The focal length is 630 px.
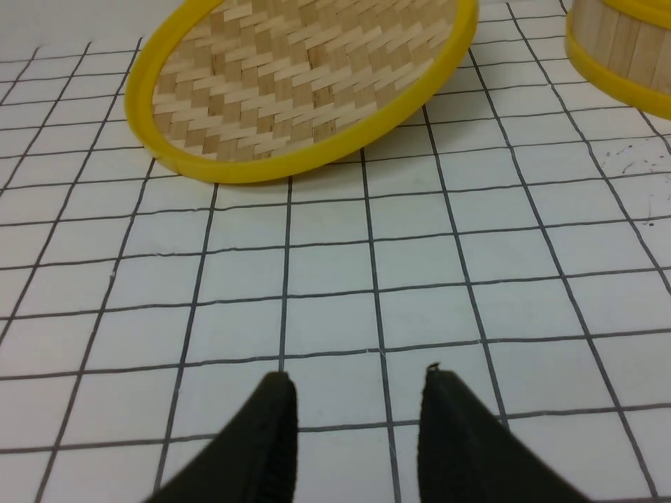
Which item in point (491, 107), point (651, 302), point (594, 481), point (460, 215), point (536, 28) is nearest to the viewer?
point (594, 481)

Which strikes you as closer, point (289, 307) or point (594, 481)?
point (594, 481)

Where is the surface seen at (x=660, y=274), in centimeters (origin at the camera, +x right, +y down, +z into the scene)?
(16.6, 1.2, 32.2)

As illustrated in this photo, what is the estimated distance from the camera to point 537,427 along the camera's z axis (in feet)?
0.868

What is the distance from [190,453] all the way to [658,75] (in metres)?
0.368

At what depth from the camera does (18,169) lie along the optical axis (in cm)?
44.3

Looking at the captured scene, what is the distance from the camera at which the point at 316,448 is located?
26.6 cm

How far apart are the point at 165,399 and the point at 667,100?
36.4 cm

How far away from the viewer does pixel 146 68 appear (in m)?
0.495

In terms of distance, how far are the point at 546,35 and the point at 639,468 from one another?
39.3 centimetres

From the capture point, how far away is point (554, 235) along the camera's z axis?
351 mm

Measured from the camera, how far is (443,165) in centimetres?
40.6

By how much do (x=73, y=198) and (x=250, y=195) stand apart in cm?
11.6

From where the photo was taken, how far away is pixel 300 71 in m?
0.475

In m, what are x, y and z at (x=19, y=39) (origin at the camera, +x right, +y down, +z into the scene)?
(-0.289, -0.195, 0.588)

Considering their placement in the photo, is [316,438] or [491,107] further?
[491,107]

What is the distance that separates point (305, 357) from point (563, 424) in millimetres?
119

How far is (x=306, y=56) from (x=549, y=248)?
0.805 ft

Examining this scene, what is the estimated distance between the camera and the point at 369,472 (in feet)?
0.840

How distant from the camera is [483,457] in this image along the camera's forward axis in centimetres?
8.4

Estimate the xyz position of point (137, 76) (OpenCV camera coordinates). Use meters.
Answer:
(-0.151, -0.133, 0.487)

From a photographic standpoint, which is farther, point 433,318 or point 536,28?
point 536,28

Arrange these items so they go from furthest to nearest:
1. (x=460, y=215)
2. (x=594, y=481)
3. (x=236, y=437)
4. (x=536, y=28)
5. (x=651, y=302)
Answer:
(x=536, y=28), (x=460, y=215), (x=651, y=302), (x=594, y=481), (x=236, y=437)
